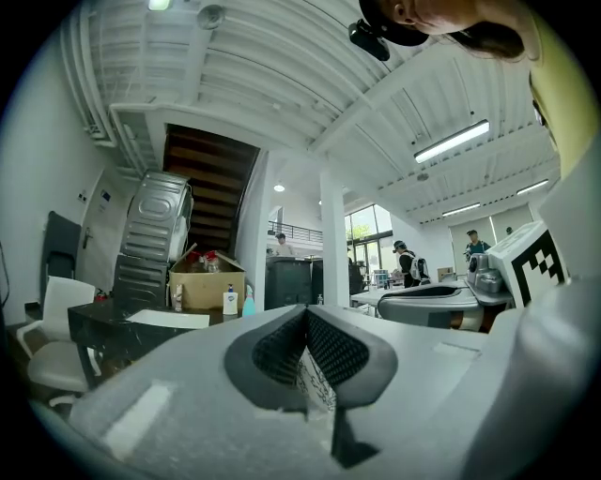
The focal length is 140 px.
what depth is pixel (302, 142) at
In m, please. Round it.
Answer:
1.7 m
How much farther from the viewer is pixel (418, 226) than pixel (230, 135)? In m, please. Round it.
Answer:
3.4 m
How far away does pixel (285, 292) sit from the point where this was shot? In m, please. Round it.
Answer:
1.5 m
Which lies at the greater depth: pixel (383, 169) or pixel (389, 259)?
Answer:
pixel (389, 259)
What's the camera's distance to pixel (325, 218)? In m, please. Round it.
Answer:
1.8 m
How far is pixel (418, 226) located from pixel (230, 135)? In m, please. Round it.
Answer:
6.5 m
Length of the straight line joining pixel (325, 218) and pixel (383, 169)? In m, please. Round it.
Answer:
1.6 m
